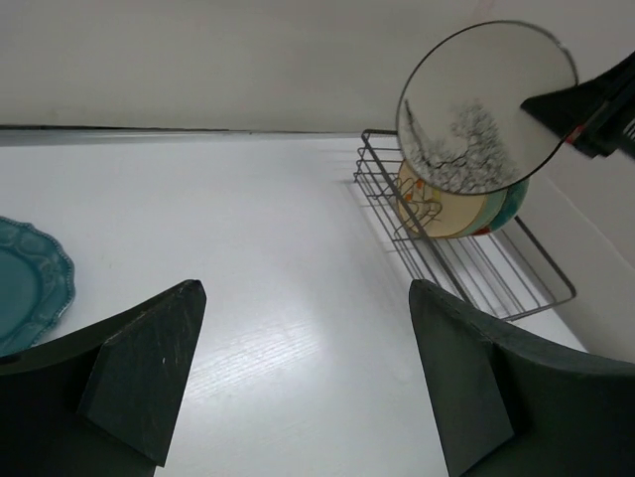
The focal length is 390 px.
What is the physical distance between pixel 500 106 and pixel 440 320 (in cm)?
44.0

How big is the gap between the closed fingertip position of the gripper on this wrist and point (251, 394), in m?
0.357

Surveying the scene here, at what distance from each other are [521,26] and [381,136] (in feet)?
1.651

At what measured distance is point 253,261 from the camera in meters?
0.576

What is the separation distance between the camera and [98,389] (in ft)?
0.266

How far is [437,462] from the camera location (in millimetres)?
488

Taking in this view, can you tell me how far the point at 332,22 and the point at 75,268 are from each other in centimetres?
57.4

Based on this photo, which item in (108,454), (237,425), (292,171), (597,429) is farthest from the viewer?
(292,171)

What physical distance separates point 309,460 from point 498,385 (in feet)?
1.382

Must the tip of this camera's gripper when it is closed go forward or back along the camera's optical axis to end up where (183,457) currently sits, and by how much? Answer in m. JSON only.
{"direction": "forward", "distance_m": 0.245}

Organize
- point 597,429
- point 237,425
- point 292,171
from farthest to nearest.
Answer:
point 292,171 → point 237,425 → point 597,429

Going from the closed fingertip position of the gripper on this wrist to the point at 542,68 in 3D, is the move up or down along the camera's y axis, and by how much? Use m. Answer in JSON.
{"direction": "up", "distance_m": 0.216}

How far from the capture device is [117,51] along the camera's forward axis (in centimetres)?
56.1

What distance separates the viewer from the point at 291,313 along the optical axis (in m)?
0.546

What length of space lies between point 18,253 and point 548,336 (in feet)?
2.756

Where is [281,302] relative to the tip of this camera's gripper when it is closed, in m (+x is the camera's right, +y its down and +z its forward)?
(-0.049, 0.066, 0.402)

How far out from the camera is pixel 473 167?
501mm

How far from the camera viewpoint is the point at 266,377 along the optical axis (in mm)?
478

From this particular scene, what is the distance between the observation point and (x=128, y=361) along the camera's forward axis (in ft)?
0.305

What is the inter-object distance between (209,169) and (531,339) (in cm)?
63.9

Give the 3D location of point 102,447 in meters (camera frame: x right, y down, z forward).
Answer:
(-0.047, 0.044, 0.082)

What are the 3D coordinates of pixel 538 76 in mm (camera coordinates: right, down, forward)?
(249, -192, 439)

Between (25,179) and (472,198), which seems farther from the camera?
(472,198)

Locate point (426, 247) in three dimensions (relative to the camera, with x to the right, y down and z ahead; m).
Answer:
(0.202, 0.007, 0.740)

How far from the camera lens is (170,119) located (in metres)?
0.689

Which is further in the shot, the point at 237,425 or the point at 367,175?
the point at 367,175
